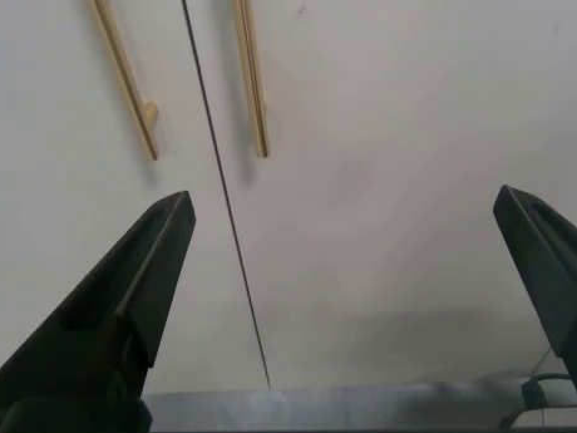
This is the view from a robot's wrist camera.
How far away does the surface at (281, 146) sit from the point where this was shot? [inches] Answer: 12.6
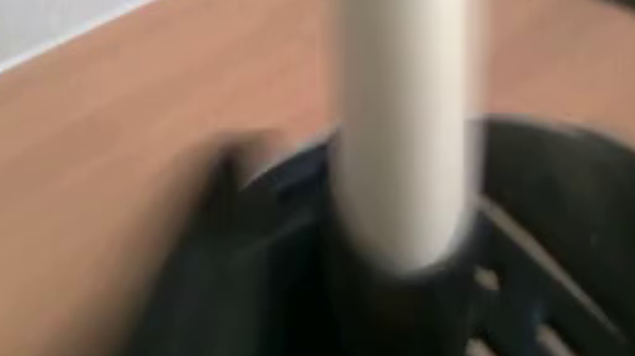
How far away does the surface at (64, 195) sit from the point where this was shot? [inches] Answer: 20.4
